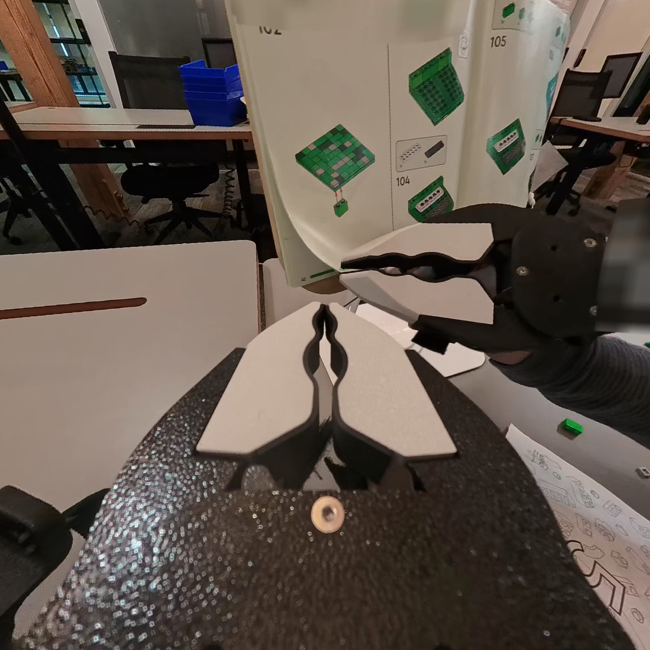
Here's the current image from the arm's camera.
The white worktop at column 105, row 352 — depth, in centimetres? 31.5 centimetres
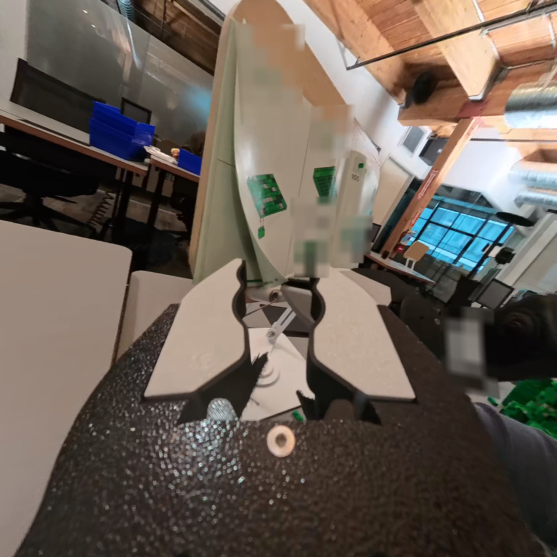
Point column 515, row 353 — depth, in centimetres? 14.1 centimetres
